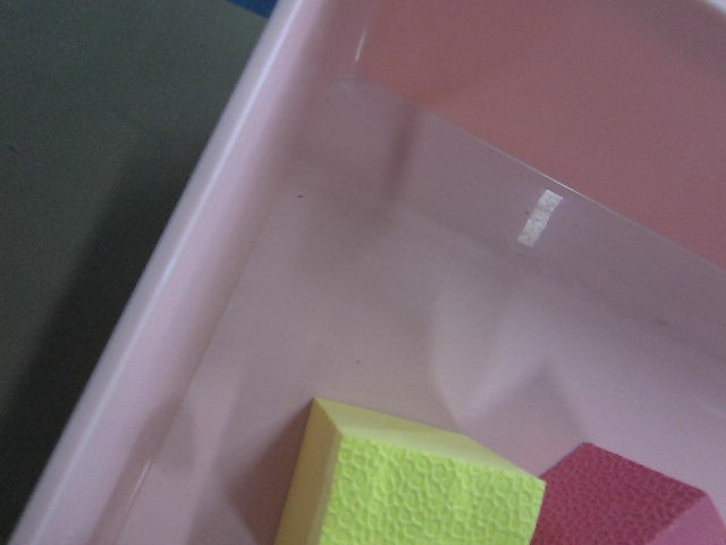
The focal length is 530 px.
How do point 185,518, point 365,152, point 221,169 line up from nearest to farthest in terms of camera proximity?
point 221,169 < point 185,518 < point 365,152

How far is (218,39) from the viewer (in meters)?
0.201

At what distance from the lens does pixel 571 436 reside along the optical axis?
0.220 metres

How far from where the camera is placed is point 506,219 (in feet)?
0.725

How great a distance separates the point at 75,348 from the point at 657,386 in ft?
0.769

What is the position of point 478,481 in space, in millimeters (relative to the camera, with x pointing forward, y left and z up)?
(145, -32, -57)

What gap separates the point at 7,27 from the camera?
0.185 meters

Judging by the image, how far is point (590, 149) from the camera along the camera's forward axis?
0.653ft

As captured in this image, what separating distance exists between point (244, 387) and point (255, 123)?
0.112 metres

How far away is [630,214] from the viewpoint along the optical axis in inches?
9.08

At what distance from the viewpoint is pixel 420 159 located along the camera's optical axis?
8.47 inches

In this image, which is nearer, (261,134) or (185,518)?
(261,134)

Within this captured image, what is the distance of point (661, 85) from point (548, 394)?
0.124 meters

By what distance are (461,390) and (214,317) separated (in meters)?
0.100

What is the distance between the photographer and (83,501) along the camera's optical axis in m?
0.107

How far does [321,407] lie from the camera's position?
18.0 centimetres

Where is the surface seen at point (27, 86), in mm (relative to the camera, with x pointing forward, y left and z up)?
(185, 118, 67)

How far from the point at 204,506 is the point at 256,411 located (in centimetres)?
3.7

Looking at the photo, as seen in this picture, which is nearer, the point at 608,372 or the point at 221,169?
the point at 221,169

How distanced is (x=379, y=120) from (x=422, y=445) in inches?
5.00

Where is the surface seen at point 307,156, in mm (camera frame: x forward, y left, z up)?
(205, 22, 46)

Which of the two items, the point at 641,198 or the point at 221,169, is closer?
the point at 221,169

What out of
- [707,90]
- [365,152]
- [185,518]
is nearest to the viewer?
[707,90]
